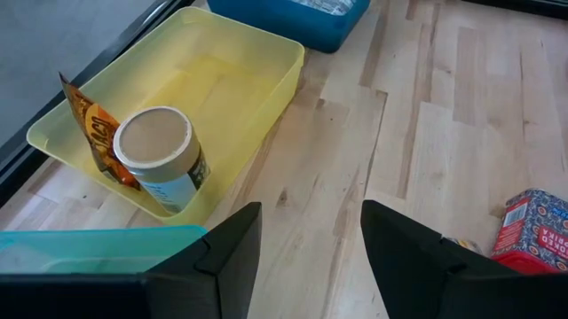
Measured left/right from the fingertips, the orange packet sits 7.2 inches left.
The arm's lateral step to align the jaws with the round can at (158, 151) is 4.1 inches left.
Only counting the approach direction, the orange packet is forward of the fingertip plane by 6.3 inches.
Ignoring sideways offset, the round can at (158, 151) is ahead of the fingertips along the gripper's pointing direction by 4.1 inches.
